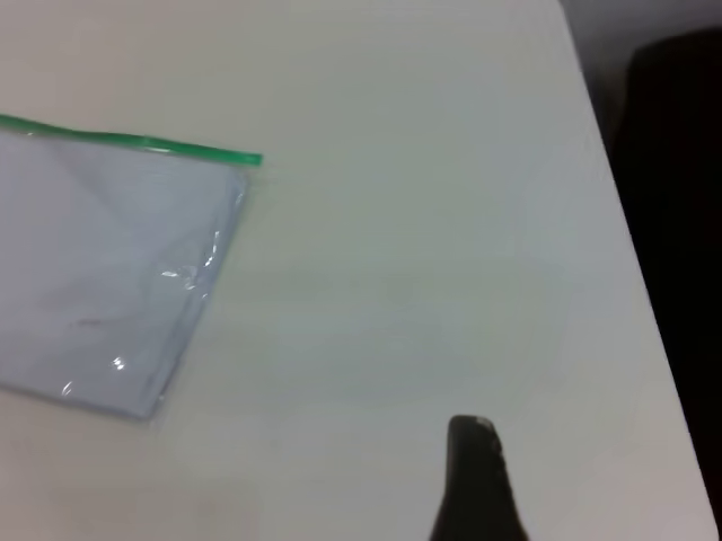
The picture puts the spot at pixel (522,231) at a depth of 0.567 m.
From the viewpoint of this photo, the spot at pixel (410,183) is 0.588 m away.
Measured from the camera, the farther of the spot at pixel (568,367) and the spot at pixel (593,18) is the spot at pixel (593,18).
distance from the spot at pixel (568,367) to the spot at pixel (106,17) is roughly 0.539 m
In camera coordinates, the spot at pixel (318,510) has a depth of 0.447 m.
